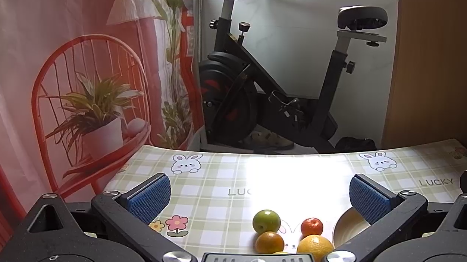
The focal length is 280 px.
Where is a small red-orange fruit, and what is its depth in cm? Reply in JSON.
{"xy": [312, 226], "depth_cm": 40.3}
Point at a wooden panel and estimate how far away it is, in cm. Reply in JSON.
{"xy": [447, 8], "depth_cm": 56.2}
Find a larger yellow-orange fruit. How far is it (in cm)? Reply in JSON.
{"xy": [315, 246], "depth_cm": 34.1}
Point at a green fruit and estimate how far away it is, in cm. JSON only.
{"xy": [266, 220], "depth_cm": 40.8}
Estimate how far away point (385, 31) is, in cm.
121.0
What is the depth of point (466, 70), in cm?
58.7
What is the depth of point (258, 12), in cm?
147.6
